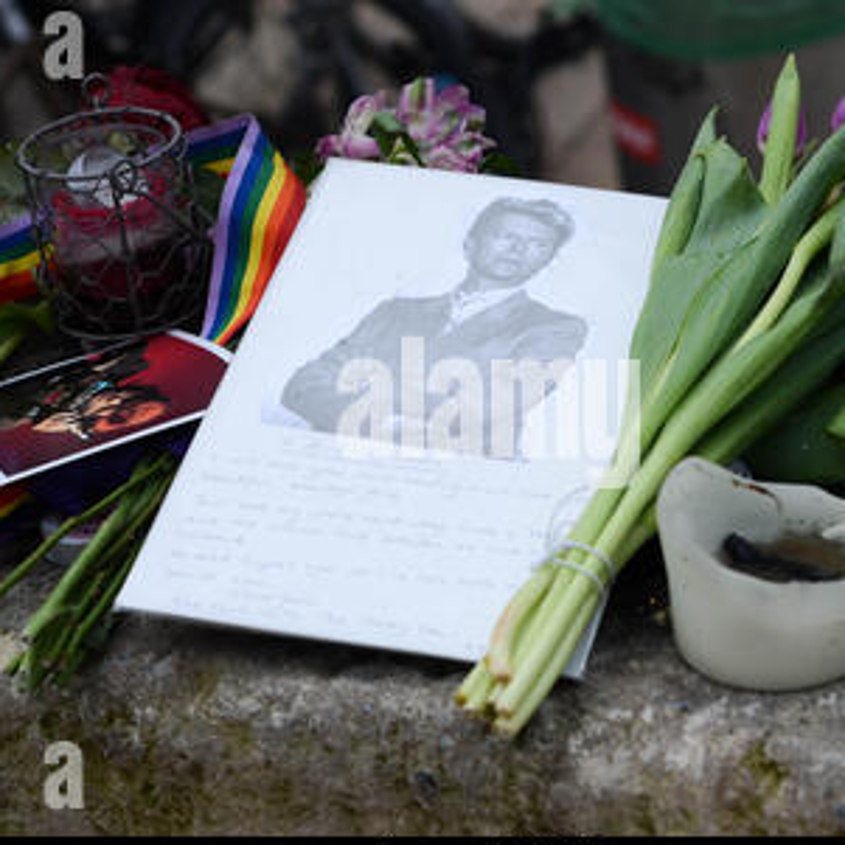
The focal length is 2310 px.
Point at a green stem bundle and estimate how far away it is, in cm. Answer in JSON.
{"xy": [85, 574], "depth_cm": 108.9}
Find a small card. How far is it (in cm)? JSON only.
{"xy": [94, 405], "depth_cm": 115.6}
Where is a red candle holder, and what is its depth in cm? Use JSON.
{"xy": [116, 220], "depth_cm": 118.6}
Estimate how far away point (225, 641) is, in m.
1.077
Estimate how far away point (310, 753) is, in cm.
104.4
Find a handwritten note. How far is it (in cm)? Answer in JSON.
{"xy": [352, 543], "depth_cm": 107.0}
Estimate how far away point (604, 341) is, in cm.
113.6
